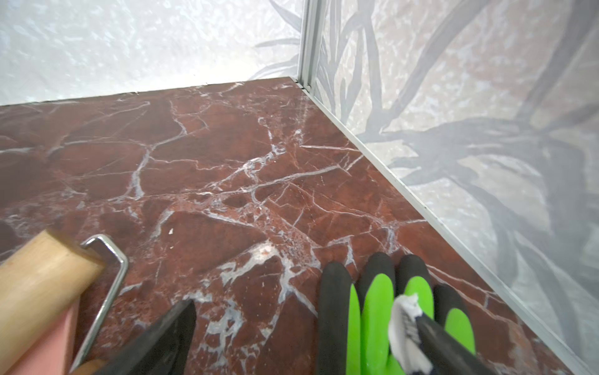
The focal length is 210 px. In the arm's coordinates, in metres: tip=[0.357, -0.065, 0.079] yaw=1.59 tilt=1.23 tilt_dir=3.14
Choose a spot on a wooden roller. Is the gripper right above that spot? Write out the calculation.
Wooden roller: pixel (48, 272)
Spot straight below the gripper: (287, 344)
Offset right in the picture ≈ -0.137 m
Offset up in the picture ≈ 0.020 m
Picture right, in the arm's axes = (cos(yaw), sin(yaw)) = (cos(1.59), sin(1.59)) = (-0.019, 1.000)
Picture up, in the arm's axes = (-sin(yaw), cos(yaw)) = (-1.000, -0.019)
Move = offset right · picture right + offset up · picture up = -0.137 · (-0.019, 1.000) + 0.020 · (-1.000, -0.019) = (-0.017, -0.137) m
Target = tip + move = (0.357, -0.065) + (-0.017, -0.137) = (0.340, -0.202) m
Distance to move = √((-0.017)² + (-0.137)²) = 0.138 m
Lined up (within 0.02 m)? 0.138 ≥ 0.02, so no
